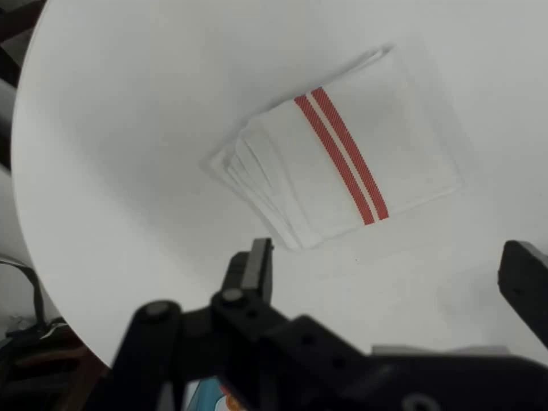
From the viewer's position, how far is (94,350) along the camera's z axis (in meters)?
0.571

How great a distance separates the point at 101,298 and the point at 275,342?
0.479m

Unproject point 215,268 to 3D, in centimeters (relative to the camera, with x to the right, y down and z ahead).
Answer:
(-6.5, 7.0, 47.5)

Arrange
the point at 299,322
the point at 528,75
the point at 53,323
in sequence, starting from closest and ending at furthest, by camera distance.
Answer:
the point at 299,322 < the point at 528,75 < the point at 53,323

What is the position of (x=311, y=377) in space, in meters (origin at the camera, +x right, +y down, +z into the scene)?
(0.007, 0.034, 0.082)

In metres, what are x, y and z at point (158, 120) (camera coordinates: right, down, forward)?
(-0.102, -0.076, 0.381)

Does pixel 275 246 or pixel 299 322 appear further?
pixel 275 246

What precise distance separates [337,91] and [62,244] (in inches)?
13.22

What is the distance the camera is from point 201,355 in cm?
11.2

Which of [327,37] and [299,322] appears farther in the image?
[327,37]

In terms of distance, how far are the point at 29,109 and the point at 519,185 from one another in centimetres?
45.3

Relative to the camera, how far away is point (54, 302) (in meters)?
0.520

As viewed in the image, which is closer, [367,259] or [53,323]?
[367,259]

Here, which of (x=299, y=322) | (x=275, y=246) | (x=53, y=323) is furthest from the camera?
(x=53, y=323)

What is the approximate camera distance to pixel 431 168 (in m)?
0.381

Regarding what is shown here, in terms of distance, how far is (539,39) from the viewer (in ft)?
1.027

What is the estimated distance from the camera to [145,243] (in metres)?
0.462

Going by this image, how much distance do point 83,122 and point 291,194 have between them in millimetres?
198

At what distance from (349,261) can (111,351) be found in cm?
34.3

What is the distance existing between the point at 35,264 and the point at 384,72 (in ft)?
1.389

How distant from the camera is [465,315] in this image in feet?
1.594

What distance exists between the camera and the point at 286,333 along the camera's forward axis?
3.67 inches

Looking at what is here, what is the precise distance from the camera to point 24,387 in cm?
76.5
